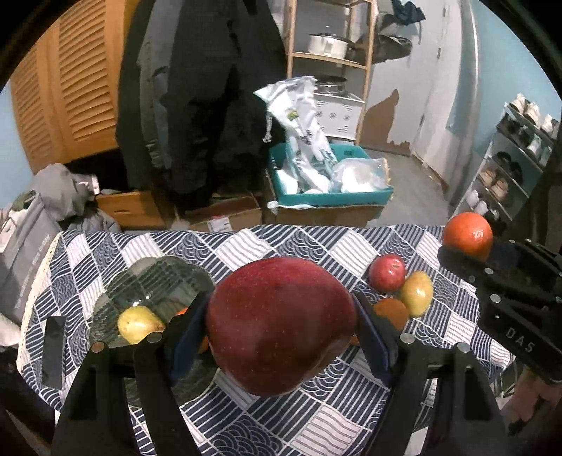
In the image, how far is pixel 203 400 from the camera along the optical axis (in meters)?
0.22

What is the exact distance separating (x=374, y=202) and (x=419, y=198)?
37.08 inches

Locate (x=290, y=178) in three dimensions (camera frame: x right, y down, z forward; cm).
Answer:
(3.2, -17.1, 62.4)

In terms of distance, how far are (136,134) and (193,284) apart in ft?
1.55

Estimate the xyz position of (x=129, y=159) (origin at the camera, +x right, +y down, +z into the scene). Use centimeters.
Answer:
(-45.8, -23.6, 50.8)

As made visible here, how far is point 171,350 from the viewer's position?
2.57 inches

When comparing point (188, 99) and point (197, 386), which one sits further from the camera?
point (188, 99)

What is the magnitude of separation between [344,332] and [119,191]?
0.99 meters

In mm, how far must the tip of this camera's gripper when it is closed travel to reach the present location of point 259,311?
53

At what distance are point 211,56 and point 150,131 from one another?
25.8 cm

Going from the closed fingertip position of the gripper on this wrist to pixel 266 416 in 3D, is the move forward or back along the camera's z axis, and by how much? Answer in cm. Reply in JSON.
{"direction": "forward", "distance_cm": 6.8}

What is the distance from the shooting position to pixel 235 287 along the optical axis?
0.293 ft

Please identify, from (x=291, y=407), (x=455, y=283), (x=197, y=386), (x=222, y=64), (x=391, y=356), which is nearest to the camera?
(x=391, y=356)

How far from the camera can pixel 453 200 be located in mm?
1191

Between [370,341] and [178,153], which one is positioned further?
[178,153]

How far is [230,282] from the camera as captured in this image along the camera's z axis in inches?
3.69

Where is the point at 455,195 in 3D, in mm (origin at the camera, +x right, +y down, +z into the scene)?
(1287, -298, 1172)

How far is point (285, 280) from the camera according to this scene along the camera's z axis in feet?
0.29

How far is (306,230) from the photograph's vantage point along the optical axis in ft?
1.34

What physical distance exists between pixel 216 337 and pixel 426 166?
205.9 centimetres

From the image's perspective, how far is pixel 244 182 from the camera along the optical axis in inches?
32.44

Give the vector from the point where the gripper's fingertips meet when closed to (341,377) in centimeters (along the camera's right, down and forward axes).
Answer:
(8.8, 16.5, 11.9)

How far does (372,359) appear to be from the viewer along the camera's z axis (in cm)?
7.4

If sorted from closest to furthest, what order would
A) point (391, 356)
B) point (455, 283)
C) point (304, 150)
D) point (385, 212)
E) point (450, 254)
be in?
point (391, 356)
point (450, 254)
point (455, 283)
point (304, 150)
point (385, 212)

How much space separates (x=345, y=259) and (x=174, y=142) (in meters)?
0.49

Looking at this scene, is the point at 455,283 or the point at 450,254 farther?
the point at 455,283

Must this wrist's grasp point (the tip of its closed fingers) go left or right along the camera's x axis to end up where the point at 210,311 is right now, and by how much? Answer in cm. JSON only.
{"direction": "left", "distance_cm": 3.1}
